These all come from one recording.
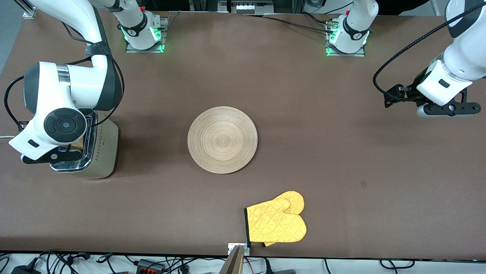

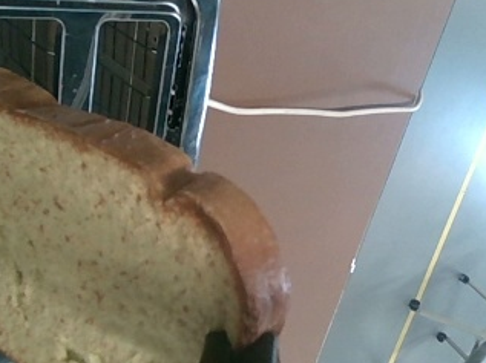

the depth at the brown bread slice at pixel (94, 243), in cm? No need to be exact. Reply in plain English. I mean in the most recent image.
It's roughly 18 cm from the lens.
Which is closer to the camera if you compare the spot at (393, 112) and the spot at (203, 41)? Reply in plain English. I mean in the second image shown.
Should be the spot at (203, 41).
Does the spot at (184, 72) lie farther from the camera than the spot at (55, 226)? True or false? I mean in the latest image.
true
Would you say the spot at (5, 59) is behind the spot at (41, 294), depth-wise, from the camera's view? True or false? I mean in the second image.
true
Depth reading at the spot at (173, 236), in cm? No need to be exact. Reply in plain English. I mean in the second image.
Estimated at 16 cm.
